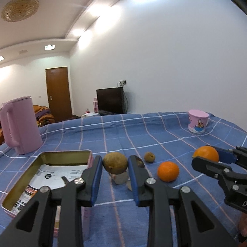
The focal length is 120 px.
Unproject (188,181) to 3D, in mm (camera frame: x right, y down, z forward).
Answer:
(140, 120, 197)

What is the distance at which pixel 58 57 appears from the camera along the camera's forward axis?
340.7 centimetres

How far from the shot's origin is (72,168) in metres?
0.258

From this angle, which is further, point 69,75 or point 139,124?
point 69,75

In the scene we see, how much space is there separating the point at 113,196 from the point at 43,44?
4.227 metres

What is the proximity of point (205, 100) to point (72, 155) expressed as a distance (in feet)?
3.907

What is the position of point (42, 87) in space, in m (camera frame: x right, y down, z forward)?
(-2.855, -1.371, 3.290)

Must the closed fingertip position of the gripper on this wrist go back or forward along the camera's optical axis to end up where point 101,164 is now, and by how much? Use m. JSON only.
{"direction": "back", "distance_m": 0.018}

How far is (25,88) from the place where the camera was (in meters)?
2.825

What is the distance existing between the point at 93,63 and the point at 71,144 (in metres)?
2.534

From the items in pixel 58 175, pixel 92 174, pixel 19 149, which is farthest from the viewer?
pixel 19 149

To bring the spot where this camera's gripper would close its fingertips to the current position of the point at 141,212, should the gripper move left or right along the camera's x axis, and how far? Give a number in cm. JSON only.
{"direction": "right", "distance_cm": 4.1}

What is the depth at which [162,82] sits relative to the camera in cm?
128.6

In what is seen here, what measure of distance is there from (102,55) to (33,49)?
2.742 metres

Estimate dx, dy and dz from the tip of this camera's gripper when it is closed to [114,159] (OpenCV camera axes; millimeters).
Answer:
(0, -5, -13)

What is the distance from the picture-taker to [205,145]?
334mm

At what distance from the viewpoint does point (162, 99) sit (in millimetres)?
1347

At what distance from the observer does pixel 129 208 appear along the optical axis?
0.154 metres

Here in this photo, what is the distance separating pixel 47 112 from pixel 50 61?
6.753ft

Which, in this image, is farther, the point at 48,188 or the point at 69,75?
the point at 69,75

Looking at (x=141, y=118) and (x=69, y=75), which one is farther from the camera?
(x=69, y=75)

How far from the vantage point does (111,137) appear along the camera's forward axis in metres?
0.443

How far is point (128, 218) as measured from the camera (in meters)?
0.134

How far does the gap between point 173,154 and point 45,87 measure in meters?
4.473

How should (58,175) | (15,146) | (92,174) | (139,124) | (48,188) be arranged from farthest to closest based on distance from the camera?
(139,124) → (15,146) → (58,175) → (92,174) → (48,188)

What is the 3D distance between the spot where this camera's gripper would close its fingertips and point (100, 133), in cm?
34.1

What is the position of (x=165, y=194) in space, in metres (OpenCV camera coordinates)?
(0.029, 0.046, 0.062)
